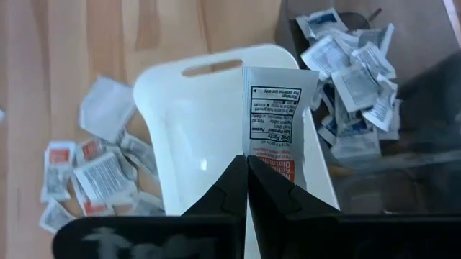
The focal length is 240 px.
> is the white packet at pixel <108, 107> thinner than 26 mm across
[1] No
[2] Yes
1
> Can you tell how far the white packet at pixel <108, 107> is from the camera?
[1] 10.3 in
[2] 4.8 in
1
